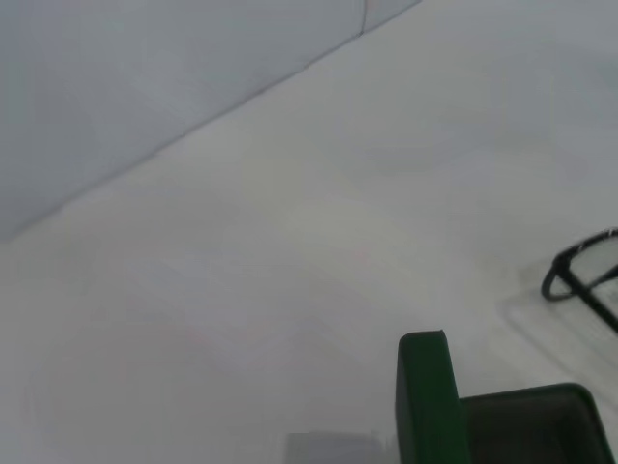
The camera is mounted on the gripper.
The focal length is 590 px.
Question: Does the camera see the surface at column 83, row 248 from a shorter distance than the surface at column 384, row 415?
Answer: No.

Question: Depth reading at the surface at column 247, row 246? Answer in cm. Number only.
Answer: 37.0

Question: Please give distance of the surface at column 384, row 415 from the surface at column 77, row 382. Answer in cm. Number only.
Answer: 15.5

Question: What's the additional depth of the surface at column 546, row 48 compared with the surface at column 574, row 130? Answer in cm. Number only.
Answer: 9.3

